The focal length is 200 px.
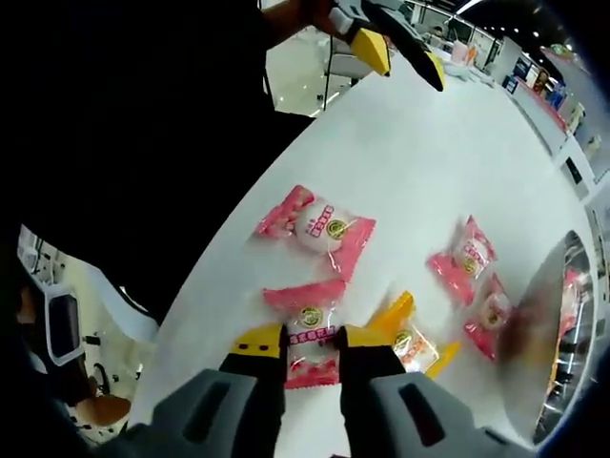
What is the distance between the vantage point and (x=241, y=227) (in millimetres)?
155

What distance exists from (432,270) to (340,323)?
0.09m

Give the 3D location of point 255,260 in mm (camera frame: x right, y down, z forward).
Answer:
(-43, 22, 144)

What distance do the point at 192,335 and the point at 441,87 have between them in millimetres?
315

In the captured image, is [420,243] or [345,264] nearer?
[345,264]

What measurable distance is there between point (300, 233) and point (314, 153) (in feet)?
0.32

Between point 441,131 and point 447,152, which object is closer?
point 447,152

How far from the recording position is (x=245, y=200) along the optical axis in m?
0.17

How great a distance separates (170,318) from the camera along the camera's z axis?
120 mm

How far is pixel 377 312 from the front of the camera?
0.419 feet

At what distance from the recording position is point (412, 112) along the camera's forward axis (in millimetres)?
241

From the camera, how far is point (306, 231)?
132 millimetres

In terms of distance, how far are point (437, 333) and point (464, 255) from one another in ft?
0.21

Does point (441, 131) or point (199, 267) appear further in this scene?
point (441, 131)

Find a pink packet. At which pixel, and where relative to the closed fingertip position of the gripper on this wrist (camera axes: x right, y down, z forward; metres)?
(310,329), offset (-0.013, 0.002, -0.022)

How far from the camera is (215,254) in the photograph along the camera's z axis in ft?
0.47

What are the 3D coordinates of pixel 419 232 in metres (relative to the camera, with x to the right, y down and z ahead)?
(0.090, 0.002, 0.155)

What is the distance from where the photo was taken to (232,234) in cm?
15.2
